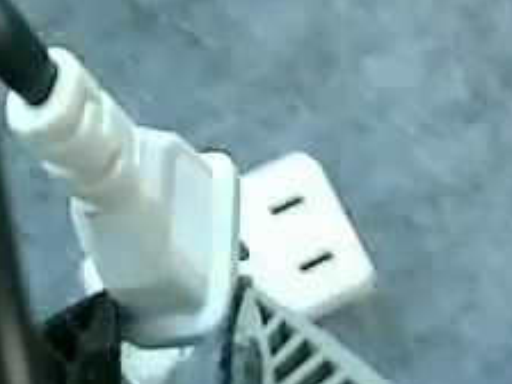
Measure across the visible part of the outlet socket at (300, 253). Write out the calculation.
True size ≈ 3.1 cm
Edge pixels: (256, 169), (331, 313)
Apparent size = √((331 − 256)² + (313 − 169)²) = 162 px
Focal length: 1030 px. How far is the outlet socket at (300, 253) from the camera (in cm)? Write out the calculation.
Distance = focal length × true size ÷ apparent size = 1030 × 3.1 ÷ 162 = 19.7 cm
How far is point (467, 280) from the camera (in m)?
0.203
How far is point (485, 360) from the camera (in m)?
0.201
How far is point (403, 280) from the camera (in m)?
0.203
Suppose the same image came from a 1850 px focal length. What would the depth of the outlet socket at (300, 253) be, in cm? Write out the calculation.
Distance = focal length × true size ÷ apparent size = 1850 × 3.1 ÷ 162 = 35.4 cm
